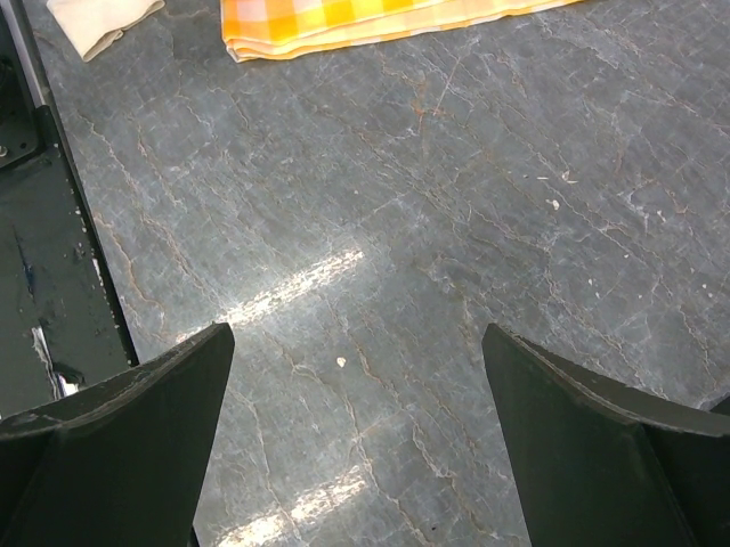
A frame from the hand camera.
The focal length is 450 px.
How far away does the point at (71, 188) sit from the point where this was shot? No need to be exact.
40 cm
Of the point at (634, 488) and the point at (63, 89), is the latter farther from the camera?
Yes
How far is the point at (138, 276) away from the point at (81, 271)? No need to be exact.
5 cm
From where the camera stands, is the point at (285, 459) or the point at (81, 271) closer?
The point at (285, 459)
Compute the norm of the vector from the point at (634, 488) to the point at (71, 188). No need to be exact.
47 cm
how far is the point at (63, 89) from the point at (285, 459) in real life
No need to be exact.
41 cm
